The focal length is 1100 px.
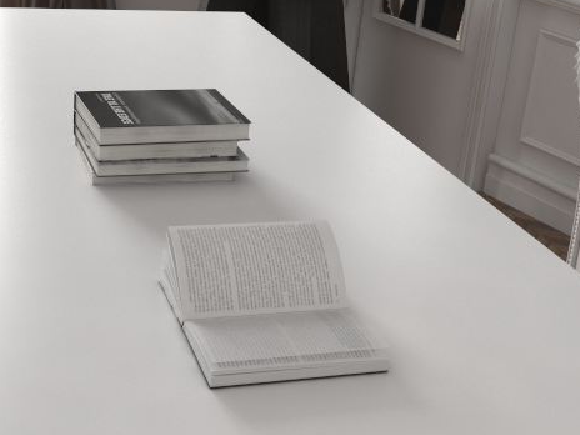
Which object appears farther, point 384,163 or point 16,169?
point 384,163

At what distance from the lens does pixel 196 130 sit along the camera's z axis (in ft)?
6.01

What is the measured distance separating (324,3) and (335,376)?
115 inches

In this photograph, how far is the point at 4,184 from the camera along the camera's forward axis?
1.78 meters

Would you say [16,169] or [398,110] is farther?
[398,110]

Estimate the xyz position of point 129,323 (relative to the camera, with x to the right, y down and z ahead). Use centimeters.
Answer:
(-20, 13, 141)

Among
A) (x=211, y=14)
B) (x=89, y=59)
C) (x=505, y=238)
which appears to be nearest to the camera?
(x=505, y=238)

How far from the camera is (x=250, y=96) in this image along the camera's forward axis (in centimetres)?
235

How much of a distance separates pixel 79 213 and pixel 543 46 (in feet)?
8.08

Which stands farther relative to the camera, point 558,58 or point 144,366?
point 558,58

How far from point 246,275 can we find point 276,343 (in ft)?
0.46

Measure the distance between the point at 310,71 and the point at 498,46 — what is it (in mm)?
1469

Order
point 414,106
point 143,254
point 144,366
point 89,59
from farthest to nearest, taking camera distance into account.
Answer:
point 414,106, point 89,59, point 143,254, point 144,366

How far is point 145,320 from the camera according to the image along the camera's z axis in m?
1.42

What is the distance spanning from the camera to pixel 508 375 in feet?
4.51

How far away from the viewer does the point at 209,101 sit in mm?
1942

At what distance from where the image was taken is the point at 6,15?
279 centimetres

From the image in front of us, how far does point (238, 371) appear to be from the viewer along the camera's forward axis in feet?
4.21

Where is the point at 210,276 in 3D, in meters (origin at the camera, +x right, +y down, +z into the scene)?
(-0.10, 0.08, 1.42)

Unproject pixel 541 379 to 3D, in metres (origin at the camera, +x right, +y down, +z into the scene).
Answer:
(0.31, 0.20, 1.37)

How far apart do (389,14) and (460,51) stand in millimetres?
415

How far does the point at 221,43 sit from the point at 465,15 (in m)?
1.48

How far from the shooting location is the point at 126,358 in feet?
4.35
